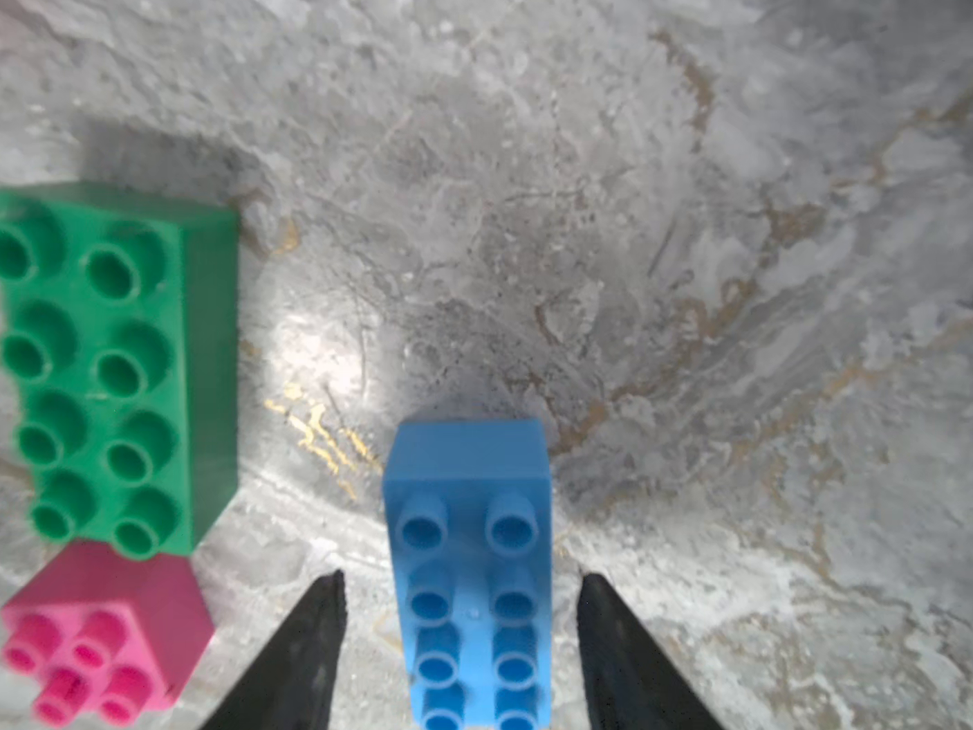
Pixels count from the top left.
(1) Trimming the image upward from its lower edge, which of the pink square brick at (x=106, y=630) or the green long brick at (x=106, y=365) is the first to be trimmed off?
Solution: the pink square brick
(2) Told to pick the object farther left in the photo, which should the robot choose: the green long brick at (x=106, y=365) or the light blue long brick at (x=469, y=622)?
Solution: the green long brick
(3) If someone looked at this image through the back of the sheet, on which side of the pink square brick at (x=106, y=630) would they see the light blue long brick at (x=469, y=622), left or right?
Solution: left
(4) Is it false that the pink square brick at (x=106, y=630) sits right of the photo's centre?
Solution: yes
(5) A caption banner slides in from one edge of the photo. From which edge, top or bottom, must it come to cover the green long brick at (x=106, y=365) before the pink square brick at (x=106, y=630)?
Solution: top
